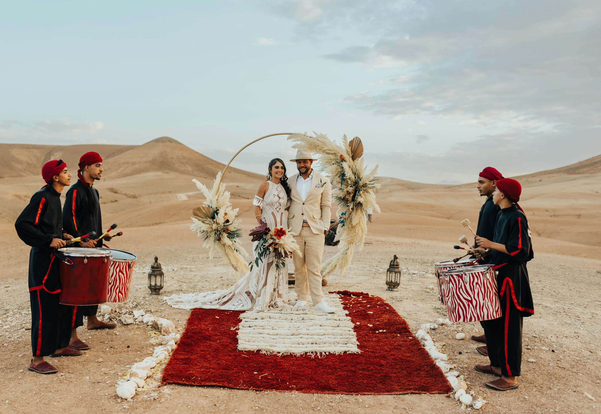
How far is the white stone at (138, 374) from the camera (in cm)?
416.4
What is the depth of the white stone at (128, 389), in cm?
389.6
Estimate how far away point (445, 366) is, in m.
4.57
